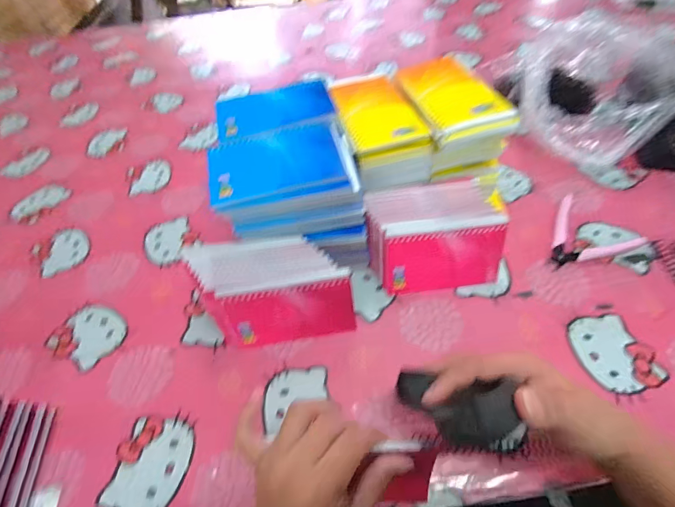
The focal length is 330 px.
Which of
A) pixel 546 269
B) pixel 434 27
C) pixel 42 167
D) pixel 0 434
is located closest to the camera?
pixel 0 434

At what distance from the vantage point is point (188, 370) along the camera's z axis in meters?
0.35

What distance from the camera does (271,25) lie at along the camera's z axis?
35.04 inches

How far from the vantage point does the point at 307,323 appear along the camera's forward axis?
34.5cm

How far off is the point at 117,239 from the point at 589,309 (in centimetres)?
60.3

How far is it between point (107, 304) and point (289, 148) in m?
0.30

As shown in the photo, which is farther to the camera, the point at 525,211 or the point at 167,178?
the point at 167,178

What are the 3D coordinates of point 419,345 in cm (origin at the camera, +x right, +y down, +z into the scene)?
(8.8, 9.8, 34.9)

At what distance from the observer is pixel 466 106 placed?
343 millimetres

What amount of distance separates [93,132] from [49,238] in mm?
264

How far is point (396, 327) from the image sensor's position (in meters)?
0.36

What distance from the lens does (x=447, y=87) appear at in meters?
0.36

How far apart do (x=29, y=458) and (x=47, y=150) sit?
0.55 m

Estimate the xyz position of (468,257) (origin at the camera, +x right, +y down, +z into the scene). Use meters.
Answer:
(0.147, 0.005, 0.368)

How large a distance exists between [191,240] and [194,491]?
0.959 feet

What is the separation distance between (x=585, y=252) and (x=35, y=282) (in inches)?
27.67

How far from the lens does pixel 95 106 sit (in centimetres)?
69.0

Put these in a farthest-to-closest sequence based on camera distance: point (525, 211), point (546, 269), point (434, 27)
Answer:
1. point (434, 27)
2. point (525, 211)
3. point (546, 269)

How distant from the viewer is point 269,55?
79.0 centimetres

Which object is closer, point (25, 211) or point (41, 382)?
point (41, 382)

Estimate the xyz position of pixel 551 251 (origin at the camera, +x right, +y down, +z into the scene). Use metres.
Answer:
(0.262, -0.003, 0.402)

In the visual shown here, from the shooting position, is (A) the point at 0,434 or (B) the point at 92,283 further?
(B) the point at 92,283

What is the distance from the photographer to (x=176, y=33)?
918 mm
